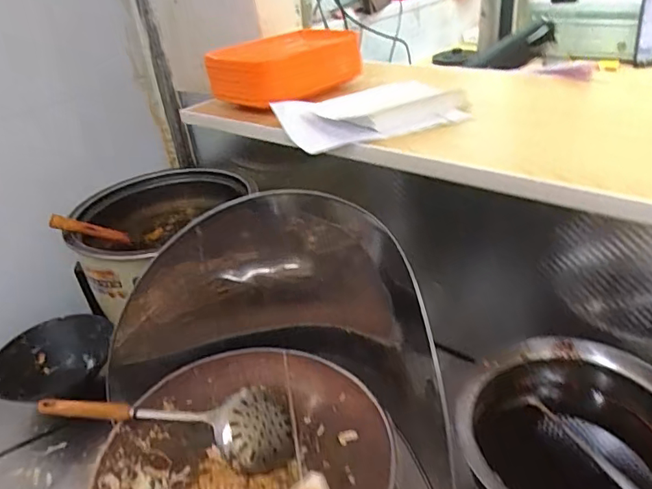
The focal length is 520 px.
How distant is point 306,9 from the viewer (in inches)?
44.79

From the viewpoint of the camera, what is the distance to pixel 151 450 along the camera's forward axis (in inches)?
26.92

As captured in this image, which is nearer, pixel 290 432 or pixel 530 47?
pixel 290 432

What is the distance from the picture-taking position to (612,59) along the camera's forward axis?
3.935ft

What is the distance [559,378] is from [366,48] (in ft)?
2.937

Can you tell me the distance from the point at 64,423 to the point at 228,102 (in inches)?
20.50

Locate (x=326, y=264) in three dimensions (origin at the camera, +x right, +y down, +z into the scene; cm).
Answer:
(0.1, 3.5, 88.9)

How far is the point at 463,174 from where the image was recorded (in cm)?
48.8

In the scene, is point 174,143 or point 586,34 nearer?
point 174,143

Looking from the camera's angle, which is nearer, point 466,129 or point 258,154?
point 466,129

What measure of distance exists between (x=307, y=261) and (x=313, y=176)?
17.8 cm

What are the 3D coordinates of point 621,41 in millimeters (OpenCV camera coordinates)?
(672, -461, 1186)

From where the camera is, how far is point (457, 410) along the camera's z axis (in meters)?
0.648

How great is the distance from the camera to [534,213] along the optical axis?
0.849m

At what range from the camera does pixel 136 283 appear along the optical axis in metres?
0.781

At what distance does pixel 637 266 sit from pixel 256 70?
597 mm

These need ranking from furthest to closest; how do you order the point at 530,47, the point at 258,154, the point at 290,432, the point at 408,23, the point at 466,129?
the point at 408,23, the point at 258,154, the point at 530,47, the point at 290,432, the point at 466,129

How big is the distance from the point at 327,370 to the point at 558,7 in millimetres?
1006

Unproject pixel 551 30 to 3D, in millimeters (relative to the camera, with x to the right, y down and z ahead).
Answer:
(354, -337, 820)

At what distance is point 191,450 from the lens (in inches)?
27.53

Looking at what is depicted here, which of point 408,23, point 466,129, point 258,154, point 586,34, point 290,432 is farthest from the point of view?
point 408,23

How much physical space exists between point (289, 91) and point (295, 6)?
0.467m

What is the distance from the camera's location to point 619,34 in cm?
118.5
